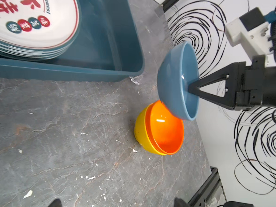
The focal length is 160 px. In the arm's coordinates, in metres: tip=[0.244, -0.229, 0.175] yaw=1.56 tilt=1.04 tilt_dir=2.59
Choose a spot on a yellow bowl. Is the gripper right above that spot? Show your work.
Yellow bowl: pixel (141, 129)
Going straight down, the gripper lands at: (34, 192)
Offset right in the picture ≈ 0.178 m
Offset up in the picture ≈ 0.107 m
Picture right, in the arm's axes = (cos(yaw), sin(yaw)) = (cos(1.56), sin(1.56)) = (0.011, 1.000)
Picture up, in the arm's axes = (-sin(yaw), cos(yaw)) = (-1.000, 0.011)
Move = offset right * picture right + offset up * picture up = 0.178 * (0.011, 1.000) + 0.107 * (-1.000, 0.011) = (-0.105, 0.179) m
Goal = tip + move = (0.244, -0.229) + (-0.105, 0.179) = (0.139, -0.050) m
Length of the move = sqrt((-0.105)^2 + 0.179^2) = 0.208 m
Lined up (within 0.02 m)? 0.208 >= 0.02, so no
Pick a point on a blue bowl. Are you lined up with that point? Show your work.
Blue bowl: pixel (175, 87)
Going straight down, the gripper lands at: (34, 192)
Offset right in the picture ≈ 0.123 m
Offset up in the picture ≈ 0.129 m
Picture right, in the arm's axes = (cos(yaw), sin(yaw)) = (cos(1.56), sin(1.56)) = (0.011, 1.000)
Picture up, in the arm's axes = (-sin(yaw), cos(yaw)) = (-1.000, 0.011)
Move = offset right * picture right + offset up * picture up = 0.123 * (0.011, 1.000) + 0.129 * (-1.000, 0.011) = (-0.128, 0.124) m
Goal = tip + move = (0.244, -0.229) + (-0.128, 0.124) = (0.116, -0.105) m
Length of the move = sqrt((-0.128)^2 + 0.124^2) = 0.178 m
Lined up (within 0.02 m)? 0.178 >= 0.02, so no
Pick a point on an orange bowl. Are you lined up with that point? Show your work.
Orange bowl: pixel (165, 129)
Going straight down, the gripper lands at: (34, 192)
Offset right in the picture ≈ 0.258 m
Offset up in the picture ≈ 0.120 m
Picture right, in the arm's axes = (cos(yaw), sin(yaw)) = (cos(1.56), sin(1.56)) = (0.011, 1.000)
Picture up, in the arm's axes = (-sin(yaw), cos(yaw)) = (-1.000, 0.011)
Move = offset right * picture right + offset up * picture up = 0.258 * (0.011, 1.000) + 0.120 * (-1.000, 0.011) = (-0.117, 0.259) m
Goal = tip + move = (0.244, -0.229) + (-0.117, 0.259) = (0.127, 0.030) m
Length of the move = sqrt((-0.117)^2 + 0.259^2) = 0.284 m
Lined up (within 0.02 m)? 0.284 >= 0.02, so no
